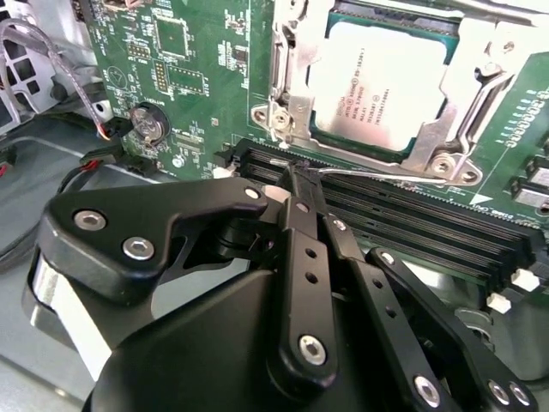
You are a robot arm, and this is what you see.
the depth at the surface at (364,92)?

About 4.9 inches.

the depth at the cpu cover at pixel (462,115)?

About 4.7 inches.

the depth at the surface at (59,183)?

About 8.4 inches.

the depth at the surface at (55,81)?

About 9.0 inches.

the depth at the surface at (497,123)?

About 4.8 inches.

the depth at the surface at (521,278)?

About 5.5 inches.

